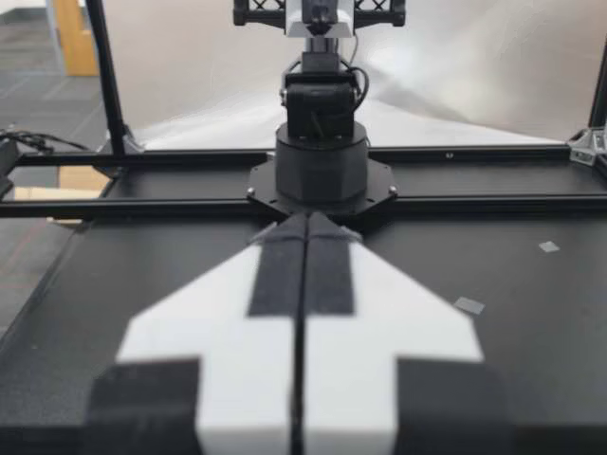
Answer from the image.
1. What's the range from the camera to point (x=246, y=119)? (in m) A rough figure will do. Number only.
1.09
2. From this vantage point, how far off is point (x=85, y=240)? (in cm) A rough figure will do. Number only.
78
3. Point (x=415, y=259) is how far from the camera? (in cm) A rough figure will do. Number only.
72
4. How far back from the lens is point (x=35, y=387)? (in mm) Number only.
543
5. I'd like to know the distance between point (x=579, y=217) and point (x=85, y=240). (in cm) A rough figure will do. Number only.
65
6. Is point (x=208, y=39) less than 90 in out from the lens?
yes
